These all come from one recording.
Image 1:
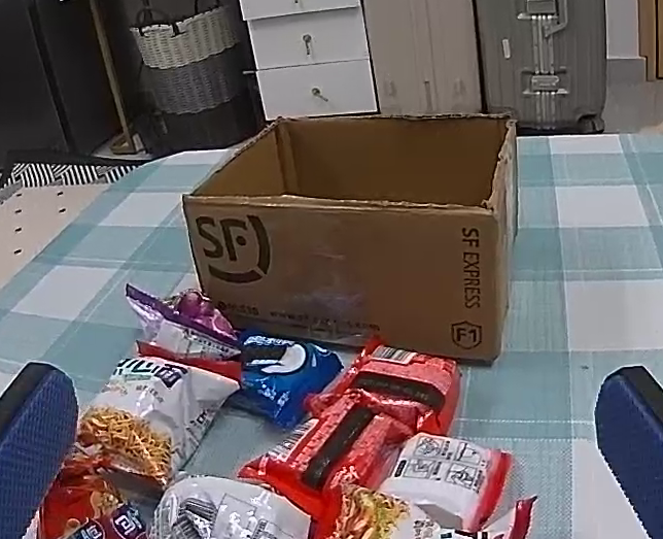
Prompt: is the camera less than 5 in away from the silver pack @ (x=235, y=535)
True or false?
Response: False.

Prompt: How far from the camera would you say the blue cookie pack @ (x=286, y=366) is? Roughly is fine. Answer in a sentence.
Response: The z-distance from the camera to the blue cookie pack @ (x=286, y=366) is 15 in.

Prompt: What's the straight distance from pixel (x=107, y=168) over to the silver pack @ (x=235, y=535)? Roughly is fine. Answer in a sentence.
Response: The estimated distance from the silver pack @ (x=235, y=535) to pixel (x=107, y=168) is 77 in.

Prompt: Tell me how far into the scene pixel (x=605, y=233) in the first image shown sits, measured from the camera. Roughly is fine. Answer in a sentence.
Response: Pixel (x=605, y=233) in the first image shown is at a depth of 19 in.

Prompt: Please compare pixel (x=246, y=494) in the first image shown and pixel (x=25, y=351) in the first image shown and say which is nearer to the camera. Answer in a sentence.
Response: Measured from the camera, the closer of pixel (x=246, y=494) in the first image shown and pixel (x=25, y=351) in the first image shown is pixel (x=246, y=494) in the first image shown.

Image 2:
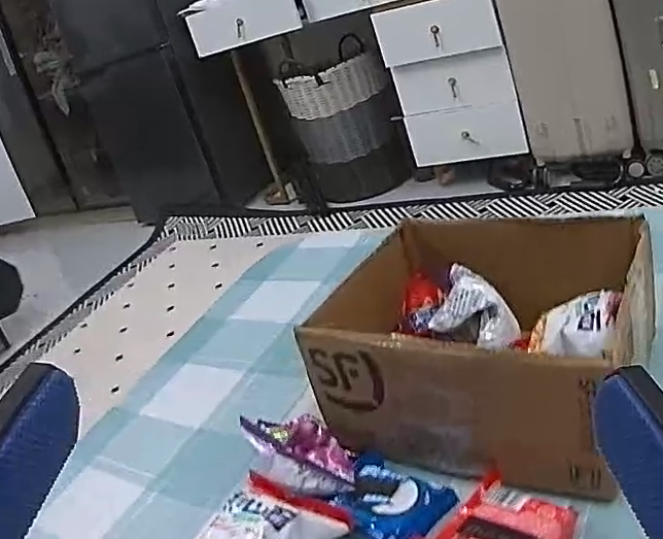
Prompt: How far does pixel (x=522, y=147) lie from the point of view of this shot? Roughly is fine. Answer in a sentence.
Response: The scene depth at pixel (x=522, y=147) is 67 in.

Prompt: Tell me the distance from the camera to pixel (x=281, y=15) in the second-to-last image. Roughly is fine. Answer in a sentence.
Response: The photo places pixel (x=281, y=15) in the second-to-last image at a depth of 67 in.

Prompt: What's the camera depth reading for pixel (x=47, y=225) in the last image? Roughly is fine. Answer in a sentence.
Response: The range from the camera to pixel (x=47, y=225) in the last image is 122 in.

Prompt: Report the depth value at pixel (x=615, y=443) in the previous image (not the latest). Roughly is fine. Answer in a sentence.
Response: From the lens, pixel (x=615, y=443) in the previous image (not the latest) is about 4 in away.

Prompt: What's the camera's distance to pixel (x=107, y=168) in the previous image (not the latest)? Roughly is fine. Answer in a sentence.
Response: From the lens, pixel (x=107, y=168) in the previous image (not the latest) is about 80 in away.

